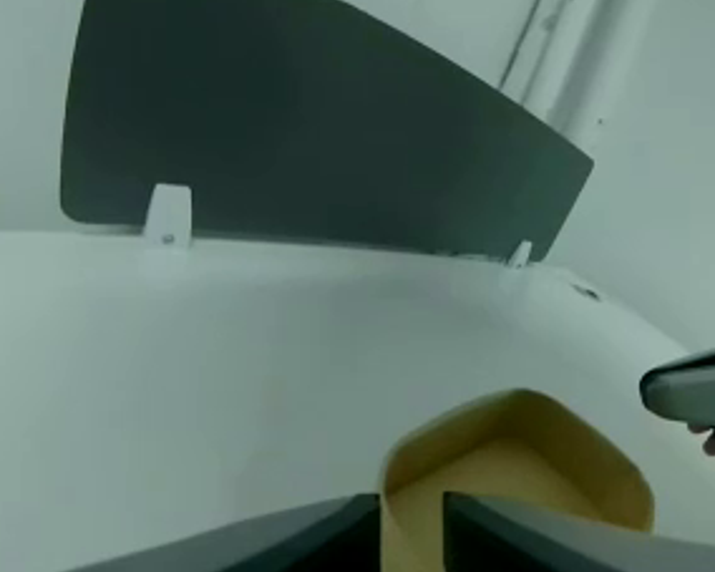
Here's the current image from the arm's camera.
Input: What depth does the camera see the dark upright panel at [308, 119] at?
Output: 35.9 cm
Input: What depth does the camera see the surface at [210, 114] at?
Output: 31.2 cm
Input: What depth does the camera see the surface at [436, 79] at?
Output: 39.8 cm
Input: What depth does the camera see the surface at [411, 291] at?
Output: 43.1 cm
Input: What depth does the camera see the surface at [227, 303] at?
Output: 30.0 cm
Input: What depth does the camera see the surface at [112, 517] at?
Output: 13.3 cm
